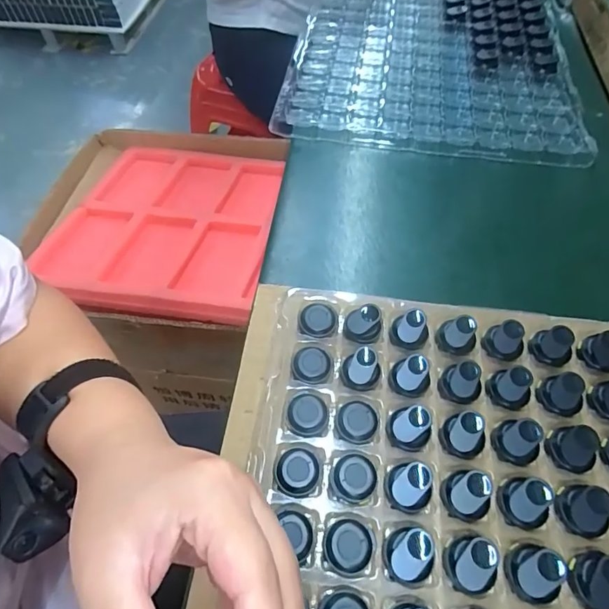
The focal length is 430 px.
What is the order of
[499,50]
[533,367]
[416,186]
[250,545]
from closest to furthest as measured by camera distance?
[250,545], [533,367], [416,186], [499,50]

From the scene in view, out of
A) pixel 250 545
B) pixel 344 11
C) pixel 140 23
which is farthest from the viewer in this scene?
pixel 140 23

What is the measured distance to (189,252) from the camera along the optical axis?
669mm

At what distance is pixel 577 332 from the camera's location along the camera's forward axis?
1.115 ft

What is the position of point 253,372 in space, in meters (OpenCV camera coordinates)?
(-0.039, 0.051, 0.338)

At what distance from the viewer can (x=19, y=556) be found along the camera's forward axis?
24.0 cm

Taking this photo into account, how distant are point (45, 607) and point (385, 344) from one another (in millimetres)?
293

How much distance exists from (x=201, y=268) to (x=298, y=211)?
257 millimetres

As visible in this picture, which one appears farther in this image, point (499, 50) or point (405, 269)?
point (499, 50)

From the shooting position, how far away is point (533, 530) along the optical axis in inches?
10.80

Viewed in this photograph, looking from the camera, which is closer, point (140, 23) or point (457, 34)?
point (457, 34)

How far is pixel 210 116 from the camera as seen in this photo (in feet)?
3.481

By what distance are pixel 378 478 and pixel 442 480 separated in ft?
0.140

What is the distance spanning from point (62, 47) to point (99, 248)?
1870 millimetres

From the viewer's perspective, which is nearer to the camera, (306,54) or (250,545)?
(250,545)

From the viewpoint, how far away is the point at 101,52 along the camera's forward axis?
6.349 feet

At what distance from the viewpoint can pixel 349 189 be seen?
436 mm

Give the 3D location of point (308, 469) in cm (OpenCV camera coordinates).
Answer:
(0.3, 10.6, 29.0)

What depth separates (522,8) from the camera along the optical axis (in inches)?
22.98

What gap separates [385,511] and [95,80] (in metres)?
2.147

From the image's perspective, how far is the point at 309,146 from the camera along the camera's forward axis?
47.5 cm

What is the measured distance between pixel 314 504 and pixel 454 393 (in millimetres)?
124

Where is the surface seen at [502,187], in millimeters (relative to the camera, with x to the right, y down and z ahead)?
(208, -123, 444)
